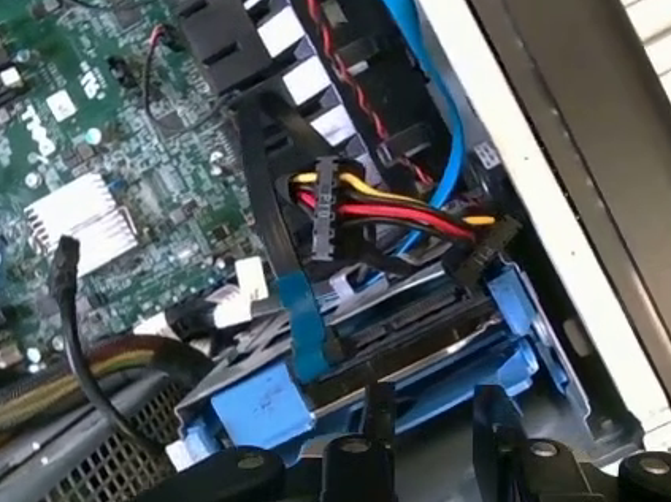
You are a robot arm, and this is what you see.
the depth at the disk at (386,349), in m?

0.193 m.

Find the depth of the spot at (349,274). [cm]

24.6 cm.

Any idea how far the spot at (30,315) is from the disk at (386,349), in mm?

245 mm.

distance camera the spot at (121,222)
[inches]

13.2 in.

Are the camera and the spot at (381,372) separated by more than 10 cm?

Yes.

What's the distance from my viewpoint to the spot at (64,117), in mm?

339 mm.

